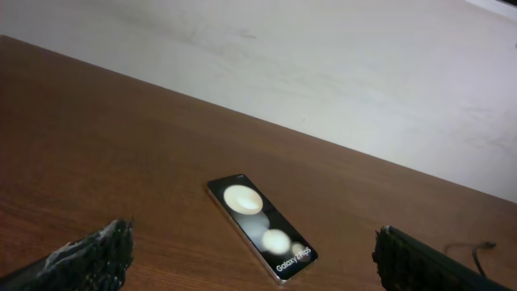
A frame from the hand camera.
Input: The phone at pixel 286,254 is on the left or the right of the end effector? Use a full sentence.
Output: To reach the phone at pixel 286,254, the hand has to go right.
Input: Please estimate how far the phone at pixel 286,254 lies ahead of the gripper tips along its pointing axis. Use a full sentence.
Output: The approach-axis offset between the TCP and the phone at pixel 286,254 is 150 mm.
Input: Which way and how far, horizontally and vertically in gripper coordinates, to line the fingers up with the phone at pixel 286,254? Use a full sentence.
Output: It's 33 mm to the right and 177 mm down in the gripper's frame.
